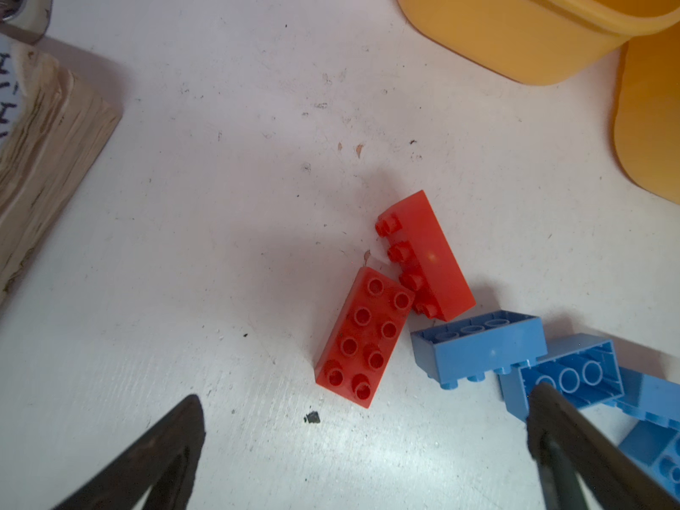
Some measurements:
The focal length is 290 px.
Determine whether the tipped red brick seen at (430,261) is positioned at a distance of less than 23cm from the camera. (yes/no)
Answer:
Yes
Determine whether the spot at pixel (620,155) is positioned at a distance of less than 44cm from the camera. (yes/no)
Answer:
Yes
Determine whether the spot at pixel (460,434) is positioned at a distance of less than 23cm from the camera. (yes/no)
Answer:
Yes
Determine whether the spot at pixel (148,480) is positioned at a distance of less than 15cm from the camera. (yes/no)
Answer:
Yes
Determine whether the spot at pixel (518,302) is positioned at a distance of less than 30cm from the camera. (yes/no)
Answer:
Yes
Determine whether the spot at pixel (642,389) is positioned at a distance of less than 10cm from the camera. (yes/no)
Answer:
No
